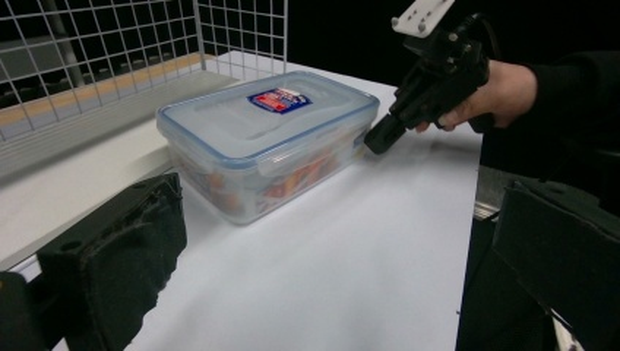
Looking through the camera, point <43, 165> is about 28.8 cm away.
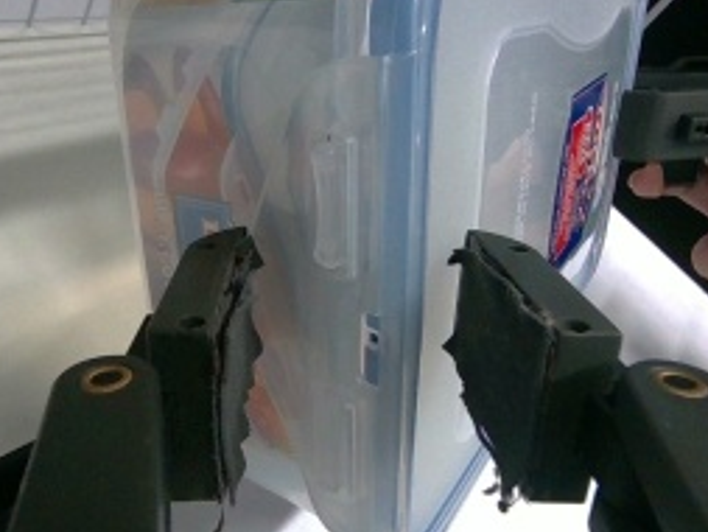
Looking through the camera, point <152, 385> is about 6.6 cm away.
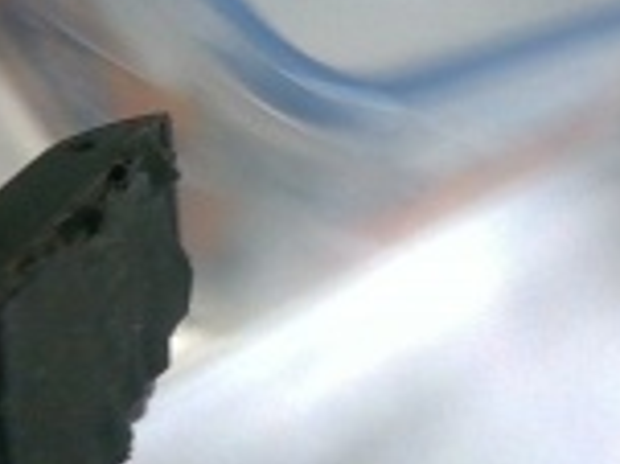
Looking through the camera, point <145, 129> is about 9.6 cm away.
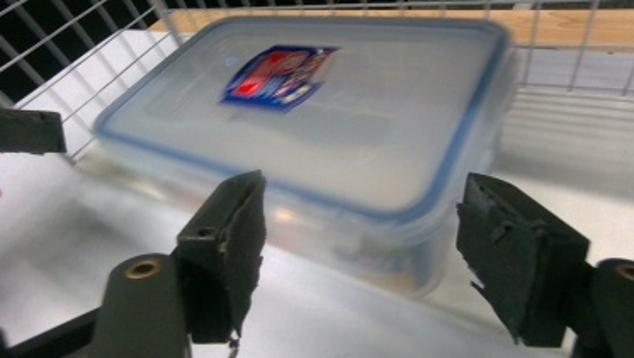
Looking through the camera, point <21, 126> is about 21.0 cm away.
